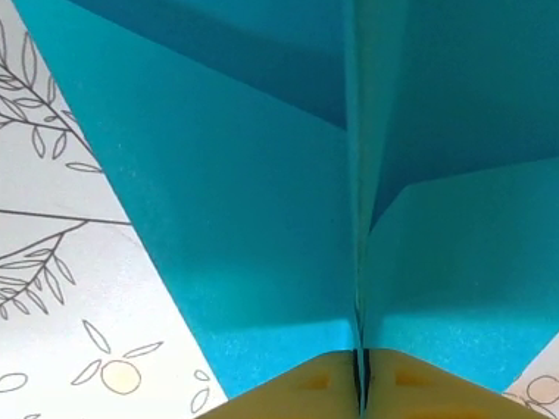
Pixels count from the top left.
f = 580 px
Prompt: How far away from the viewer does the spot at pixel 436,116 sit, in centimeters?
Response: 9.5 cm

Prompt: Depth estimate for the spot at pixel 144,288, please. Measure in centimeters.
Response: 13.2 cm

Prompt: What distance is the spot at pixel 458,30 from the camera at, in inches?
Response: 3.6 in

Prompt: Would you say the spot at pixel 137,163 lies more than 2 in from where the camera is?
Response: yes

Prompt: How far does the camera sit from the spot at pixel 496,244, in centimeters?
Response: 10.0 cm

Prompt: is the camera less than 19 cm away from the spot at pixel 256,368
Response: yes

